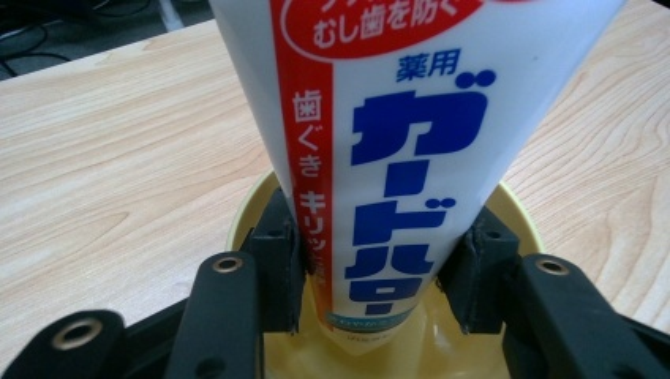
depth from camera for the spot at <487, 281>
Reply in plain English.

Approximately 7.8 cm.

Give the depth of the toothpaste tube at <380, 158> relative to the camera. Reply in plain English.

Looks like 5.6 cm.

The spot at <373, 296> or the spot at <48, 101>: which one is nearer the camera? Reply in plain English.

The spot at <373, 296> is closest.

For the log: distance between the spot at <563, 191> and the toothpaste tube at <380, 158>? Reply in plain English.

Roughly 21.8 cm.

